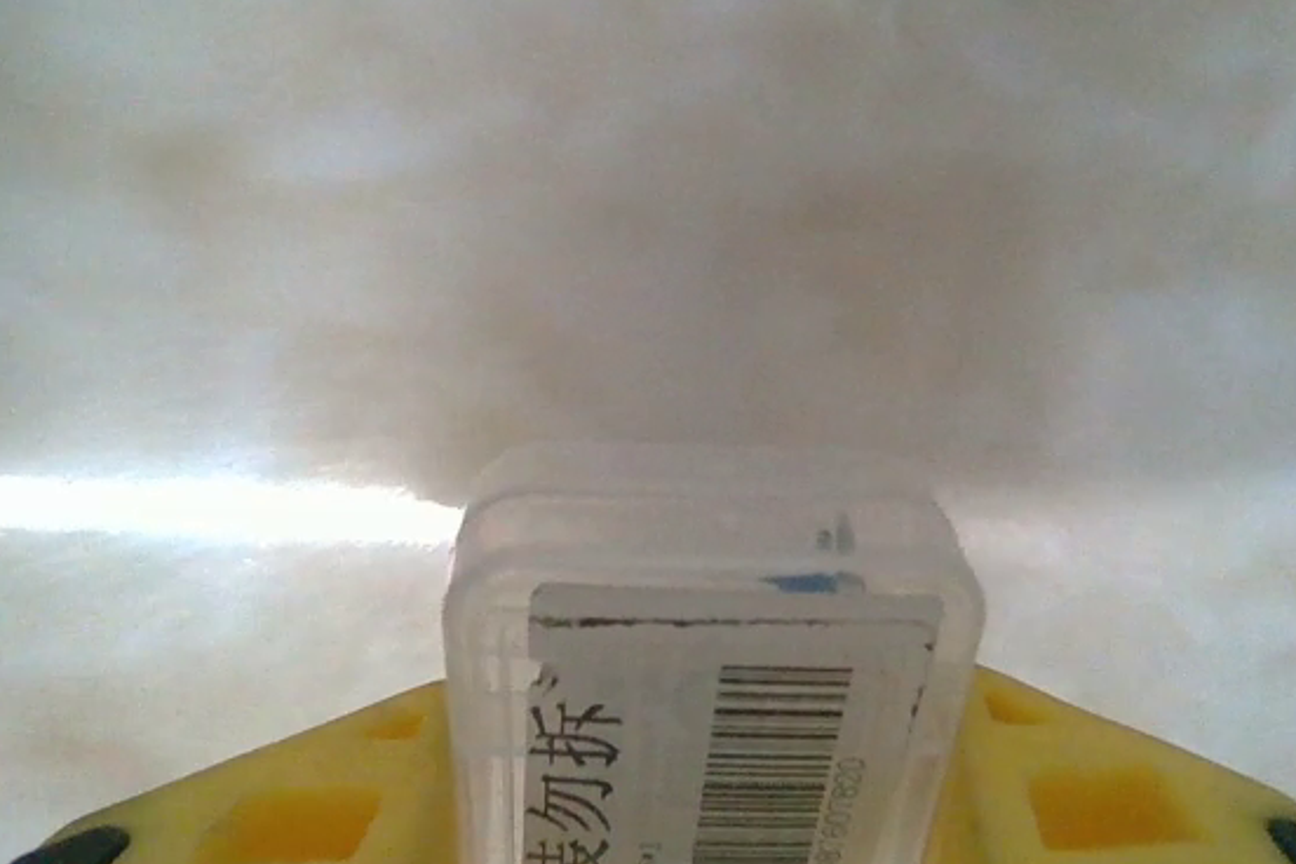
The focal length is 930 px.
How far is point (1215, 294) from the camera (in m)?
0.109
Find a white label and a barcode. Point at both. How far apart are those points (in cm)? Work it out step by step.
White label: pixel (719, 733), depth: about 7.7 cm
Barcode: pixel (775, 719), depth: about 7.6 cm
Offset across the image: about 0.5 cm
Depth offset = 7.7 - 7.6 = 0.1 cm
Straight-line distance = sqrt(offset across the image^2 + depth offset^2) = sqrt(0.5^2 + 0.1^2) = 0.5 cm
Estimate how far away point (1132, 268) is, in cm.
10.8
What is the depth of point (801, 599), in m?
0.072
